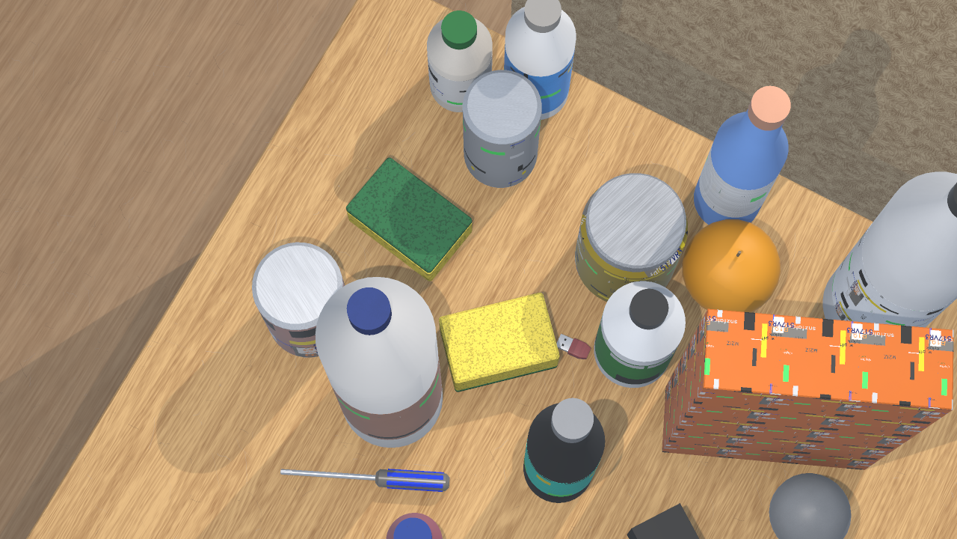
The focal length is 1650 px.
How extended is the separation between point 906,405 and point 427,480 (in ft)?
1.405

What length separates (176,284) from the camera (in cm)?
236.8

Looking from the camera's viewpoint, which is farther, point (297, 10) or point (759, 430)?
point (297, 10)

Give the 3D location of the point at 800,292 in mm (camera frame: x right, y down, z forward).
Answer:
(283, 20, 1454)

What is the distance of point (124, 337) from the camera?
2.348 meters

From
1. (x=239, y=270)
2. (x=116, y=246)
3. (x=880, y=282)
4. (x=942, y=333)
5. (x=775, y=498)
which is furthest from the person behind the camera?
(x=116, y=246)

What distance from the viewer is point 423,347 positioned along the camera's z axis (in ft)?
3.906

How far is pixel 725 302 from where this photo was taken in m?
1.392

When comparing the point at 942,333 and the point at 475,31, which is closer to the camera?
the point at 942,333

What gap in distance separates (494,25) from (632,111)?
1008 millimetres

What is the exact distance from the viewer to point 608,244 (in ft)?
4.414

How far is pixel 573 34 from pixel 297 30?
3.789 ft

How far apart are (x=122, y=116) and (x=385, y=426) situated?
125.7 centimetres

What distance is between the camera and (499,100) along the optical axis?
1.373m

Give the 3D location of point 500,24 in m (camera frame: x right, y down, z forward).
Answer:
(0.033, -0.367, 2.476)

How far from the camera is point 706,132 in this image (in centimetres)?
233.2

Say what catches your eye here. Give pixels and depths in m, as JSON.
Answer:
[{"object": "bottle", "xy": [457, 58], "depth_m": 1.403}, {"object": "sponge", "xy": [409, 218], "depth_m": 1.437}]

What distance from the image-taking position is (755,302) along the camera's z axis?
1396 millimetres
